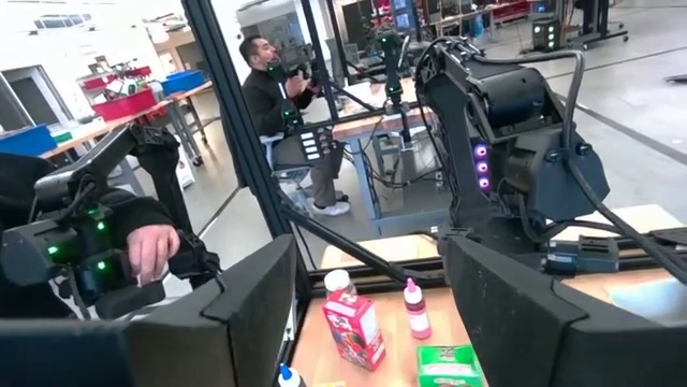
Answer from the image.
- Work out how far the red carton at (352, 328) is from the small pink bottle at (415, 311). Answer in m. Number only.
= 0.11
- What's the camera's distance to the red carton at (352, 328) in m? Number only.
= 0.53
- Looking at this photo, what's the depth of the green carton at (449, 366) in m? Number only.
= 0.41
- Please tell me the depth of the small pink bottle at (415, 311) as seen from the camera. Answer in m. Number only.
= 0.57
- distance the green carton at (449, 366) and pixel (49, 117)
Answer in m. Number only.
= 5.56
